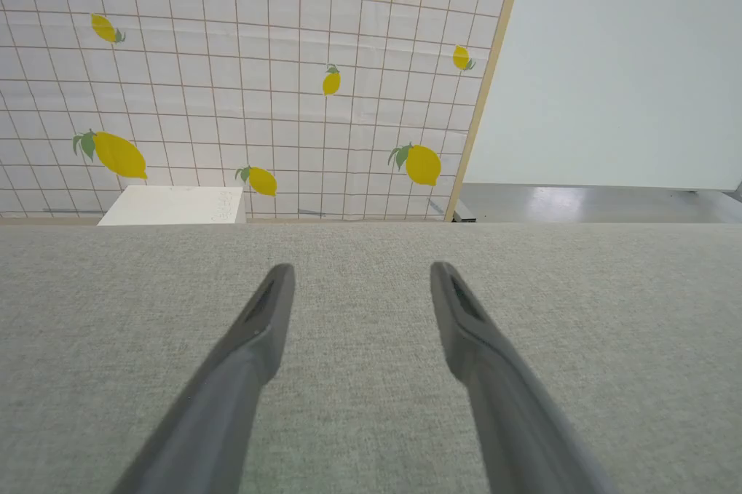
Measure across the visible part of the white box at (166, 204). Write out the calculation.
Physical size ~ 23.2 cm
Edge pixels: (112, 205), (243, 203)
Size in the image = sqrt((243 - 112)**2 + (205 - 203)**2) = 131 px
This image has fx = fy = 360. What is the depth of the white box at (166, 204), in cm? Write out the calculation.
Depth = focal length * physical size / size in the image = 360 * 23.2 / 131 = 63.8 cm
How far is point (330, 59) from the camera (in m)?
0.615
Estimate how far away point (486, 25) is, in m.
0.618
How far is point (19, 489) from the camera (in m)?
0.096
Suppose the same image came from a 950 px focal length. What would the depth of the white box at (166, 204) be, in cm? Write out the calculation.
Depth = focal length * physical size / size in the image = 950 * 23.2 / 131 = 168.2 cm
